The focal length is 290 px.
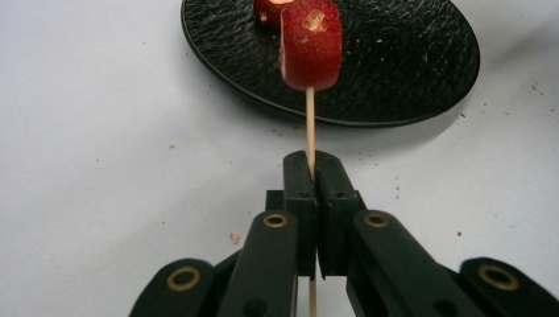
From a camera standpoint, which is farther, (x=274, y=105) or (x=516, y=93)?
(x=516, y=93)

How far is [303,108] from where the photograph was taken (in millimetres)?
151

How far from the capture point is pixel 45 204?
0.133 metres

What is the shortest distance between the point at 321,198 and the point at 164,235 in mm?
84

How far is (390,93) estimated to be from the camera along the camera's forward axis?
17.6cm

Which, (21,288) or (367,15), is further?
(367,15)

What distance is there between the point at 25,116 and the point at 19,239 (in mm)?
73

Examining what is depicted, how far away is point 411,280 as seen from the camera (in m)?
0.050

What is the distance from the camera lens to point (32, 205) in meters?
0.132

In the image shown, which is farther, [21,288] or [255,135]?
[255,135]

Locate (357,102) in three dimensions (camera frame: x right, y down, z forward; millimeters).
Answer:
(46, -33, 167)

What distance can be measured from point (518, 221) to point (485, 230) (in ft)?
0.073

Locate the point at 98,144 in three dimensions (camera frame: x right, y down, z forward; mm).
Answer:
(-97, -8, 152)

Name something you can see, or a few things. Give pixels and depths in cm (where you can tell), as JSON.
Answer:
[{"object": "thin wooden skewer", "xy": [310, 124]}, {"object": "red fruit slice", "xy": [311, 44], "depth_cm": 8.0}]

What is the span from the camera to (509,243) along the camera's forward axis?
14.5cm

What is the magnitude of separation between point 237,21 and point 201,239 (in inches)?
5.92

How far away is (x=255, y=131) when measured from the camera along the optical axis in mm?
167

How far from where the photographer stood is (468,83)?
17.5 cm
